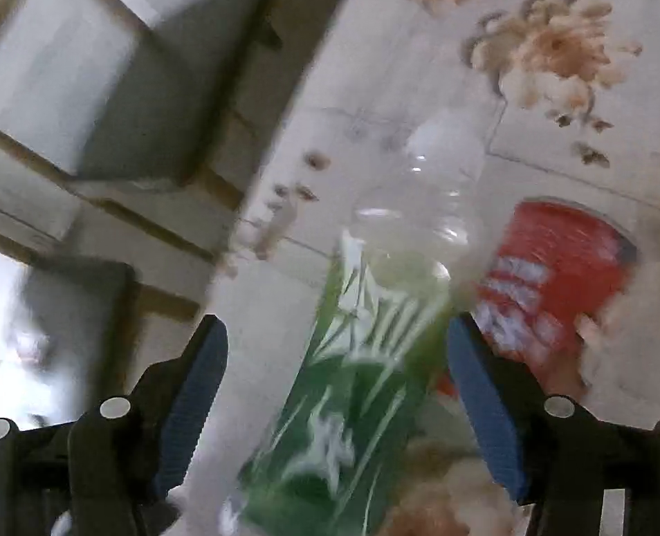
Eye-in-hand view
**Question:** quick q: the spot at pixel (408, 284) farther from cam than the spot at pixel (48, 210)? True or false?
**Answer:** false

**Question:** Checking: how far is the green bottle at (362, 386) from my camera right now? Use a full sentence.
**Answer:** The green bottle at (362, 386) lies at roughly 174 mm from the camera.

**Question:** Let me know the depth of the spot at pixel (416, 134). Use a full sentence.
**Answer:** From the lens, the spot at pixel (416, 134) is about 268 mm away.

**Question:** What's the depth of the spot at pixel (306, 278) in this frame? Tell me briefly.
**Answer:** The depth of the spot at pixel (306, 278) is 266 mm.

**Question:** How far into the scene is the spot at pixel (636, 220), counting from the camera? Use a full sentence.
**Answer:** Along the camera's viewing axis, the spot at pixel (636, 220) is 188 mm out.

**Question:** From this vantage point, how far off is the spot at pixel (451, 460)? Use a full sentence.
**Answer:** The scene depth at the spot at pixel (451, 460) is 196 mm.

